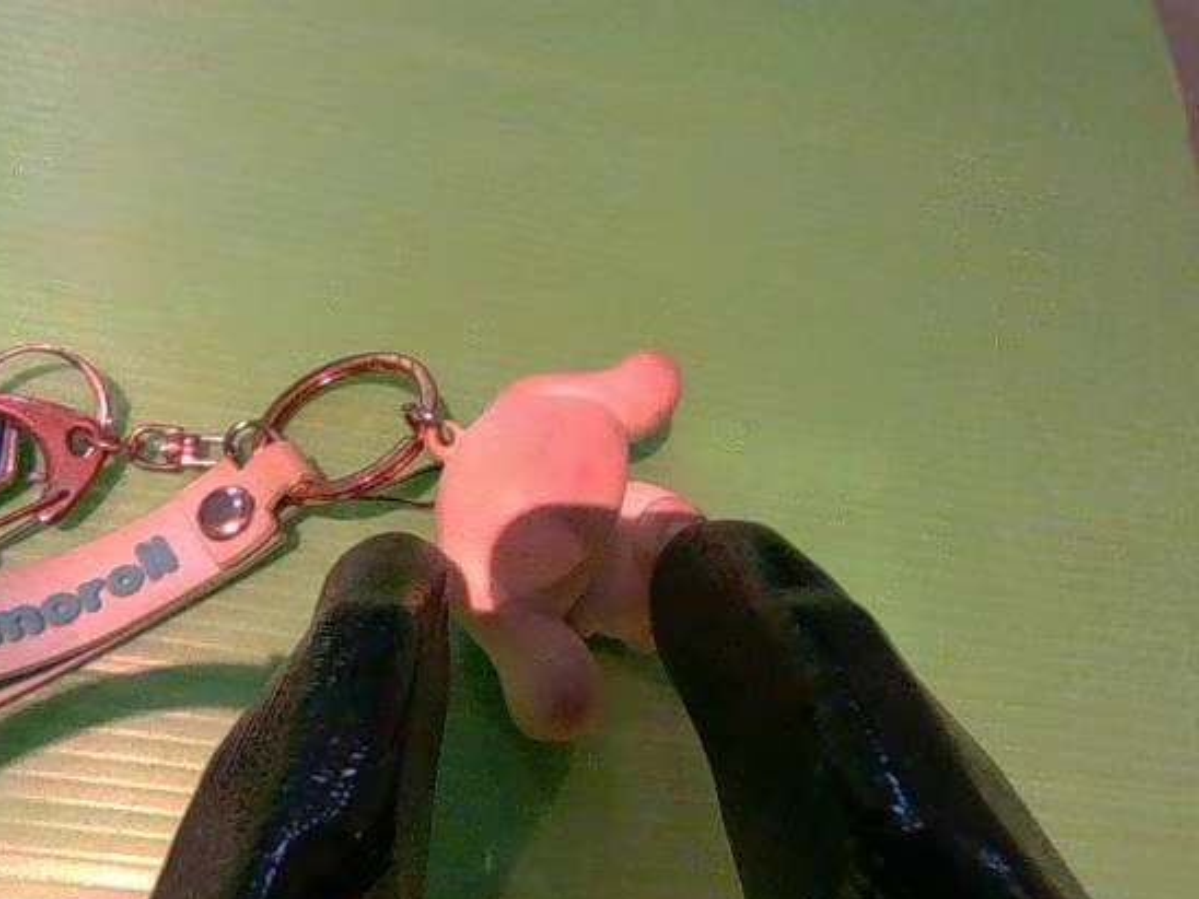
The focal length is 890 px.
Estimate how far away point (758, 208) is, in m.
0.163
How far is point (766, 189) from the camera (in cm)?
16.5
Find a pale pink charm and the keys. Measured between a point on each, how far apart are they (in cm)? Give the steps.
Pale pink charm: pixel (543, 515), depth ≈ 11.3 cm
Keys: pixel (7, 469), depth ≈ 11.7 cm
Offset across the image ≈ 7.1 cm
Depth offset = 11.7 - 11.3 = 0.4 cm
Distance = √(offset across the image² + depth offset²) = √(7.1² + 0.4²) = 7.1 cm
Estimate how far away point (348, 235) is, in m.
0.143
